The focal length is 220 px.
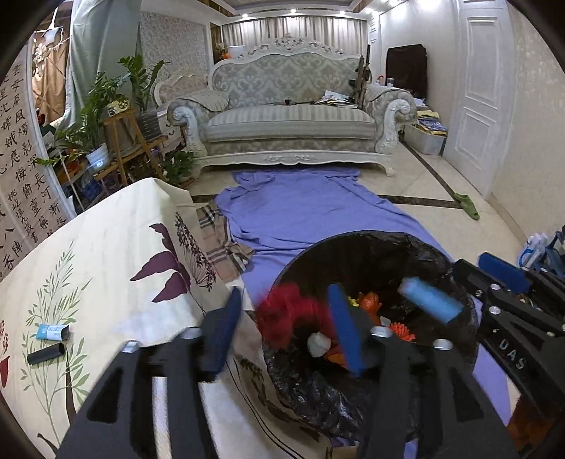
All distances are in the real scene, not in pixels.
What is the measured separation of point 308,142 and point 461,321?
57.55 inches

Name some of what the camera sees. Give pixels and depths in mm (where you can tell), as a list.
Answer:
- small blue packet [53, 332]
- black cylinder [46, 353]
- crumpled red wrapper [286, 314]
- sofa [290, 124]: 1324 mm
- floral-cloth table [106, 254]: 196 mm
- black bag-lined bin [374, 240]: 293 mm

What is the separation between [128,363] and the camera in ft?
0.18

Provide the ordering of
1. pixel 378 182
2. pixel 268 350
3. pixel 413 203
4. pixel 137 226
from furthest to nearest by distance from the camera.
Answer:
pixel 378 182 > pixel 413 203 > pixel 137 226 > pixel 268 350

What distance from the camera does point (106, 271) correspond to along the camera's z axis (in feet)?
0.58

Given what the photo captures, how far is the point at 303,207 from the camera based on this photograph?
1253mm

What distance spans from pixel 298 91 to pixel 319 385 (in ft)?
6.85

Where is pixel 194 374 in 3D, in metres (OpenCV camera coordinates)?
(-0.031, 0.046, 0.057)

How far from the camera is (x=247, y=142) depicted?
57.29 inches

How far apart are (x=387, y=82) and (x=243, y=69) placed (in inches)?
96.69

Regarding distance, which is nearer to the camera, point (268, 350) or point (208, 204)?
point (268, 350)

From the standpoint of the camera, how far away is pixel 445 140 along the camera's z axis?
71.32 inches

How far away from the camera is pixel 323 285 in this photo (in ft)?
1.00

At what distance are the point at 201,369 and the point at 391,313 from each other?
13.63 inches

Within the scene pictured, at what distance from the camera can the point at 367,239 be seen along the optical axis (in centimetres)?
29.5

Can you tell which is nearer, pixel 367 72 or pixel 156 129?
pixel 156 129

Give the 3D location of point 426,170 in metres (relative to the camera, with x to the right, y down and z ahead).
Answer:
(1.326, -0.634, 1.657)

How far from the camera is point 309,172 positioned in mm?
1533
